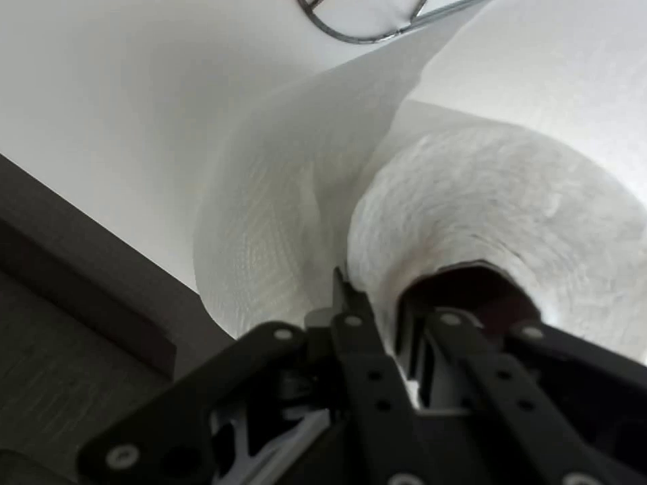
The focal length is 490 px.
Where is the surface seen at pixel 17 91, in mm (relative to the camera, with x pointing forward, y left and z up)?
(361, 233, 116)

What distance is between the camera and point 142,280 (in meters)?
1.133

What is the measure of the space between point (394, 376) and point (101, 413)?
2.731 ft

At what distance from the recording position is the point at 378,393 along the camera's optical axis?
9.3 cm

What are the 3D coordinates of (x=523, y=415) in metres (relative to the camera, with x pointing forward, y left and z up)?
(0.088, -0.034, -0.030)

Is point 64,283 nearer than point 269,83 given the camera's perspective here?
No

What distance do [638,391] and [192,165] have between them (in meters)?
0.364

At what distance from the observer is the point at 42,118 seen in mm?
371

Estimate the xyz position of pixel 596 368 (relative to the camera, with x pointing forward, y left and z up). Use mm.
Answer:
(111, -58, -27)

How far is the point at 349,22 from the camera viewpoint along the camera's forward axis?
373 mm

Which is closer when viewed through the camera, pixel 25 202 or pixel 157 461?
pixel 157 461

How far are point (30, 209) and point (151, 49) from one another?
2.725 ft

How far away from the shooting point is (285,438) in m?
0.119

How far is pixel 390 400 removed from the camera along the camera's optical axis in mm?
91

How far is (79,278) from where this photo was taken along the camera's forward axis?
3.411ft

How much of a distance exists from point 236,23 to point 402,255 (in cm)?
30.3

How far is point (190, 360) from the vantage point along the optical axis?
3.988ft

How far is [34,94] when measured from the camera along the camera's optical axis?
1.196 feet

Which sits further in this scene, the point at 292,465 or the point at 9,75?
the point at 9,75

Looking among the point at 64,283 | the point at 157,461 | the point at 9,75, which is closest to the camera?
the point at 157,461

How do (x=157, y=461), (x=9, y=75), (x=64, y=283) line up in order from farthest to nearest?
(x=64, y=283) > (x=9, y=75) > (x=157, y=461)

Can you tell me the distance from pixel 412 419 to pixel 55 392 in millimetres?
834

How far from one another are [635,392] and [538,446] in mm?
39
